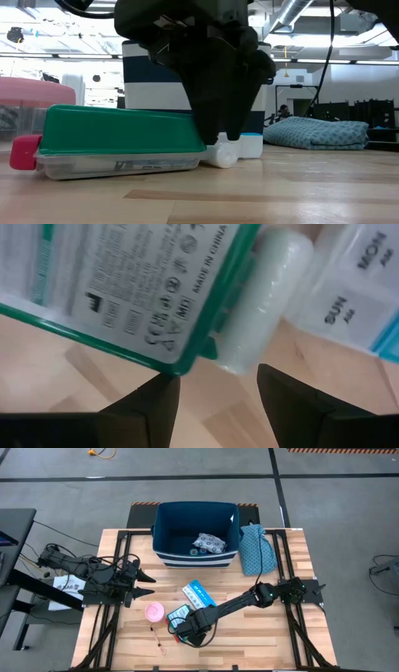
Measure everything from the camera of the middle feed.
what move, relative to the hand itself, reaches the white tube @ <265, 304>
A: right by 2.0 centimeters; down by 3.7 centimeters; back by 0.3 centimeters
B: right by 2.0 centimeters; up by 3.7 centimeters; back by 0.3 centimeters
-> B
